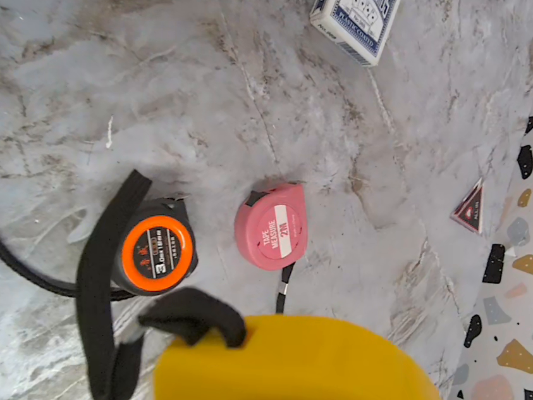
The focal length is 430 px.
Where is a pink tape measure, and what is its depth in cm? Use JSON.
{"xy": [269, 225], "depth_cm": 32.4}
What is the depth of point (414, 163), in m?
0.438
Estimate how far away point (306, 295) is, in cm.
38.9
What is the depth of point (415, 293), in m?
0.484
